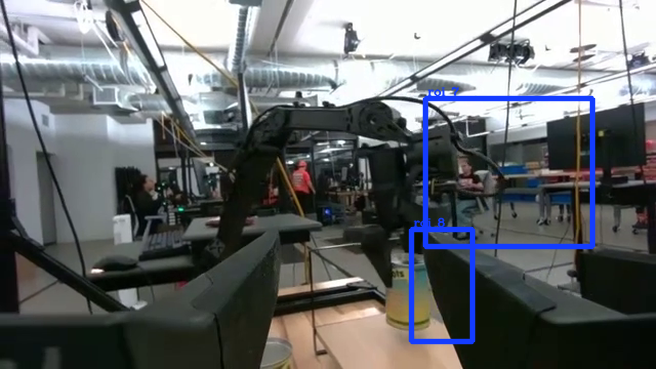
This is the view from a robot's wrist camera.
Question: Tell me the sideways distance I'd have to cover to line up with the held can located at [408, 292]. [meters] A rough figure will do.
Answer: right 0.12 meters

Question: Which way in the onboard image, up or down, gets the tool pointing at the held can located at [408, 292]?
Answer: down

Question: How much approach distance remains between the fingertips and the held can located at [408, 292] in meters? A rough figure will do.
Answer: ~0.33 meters

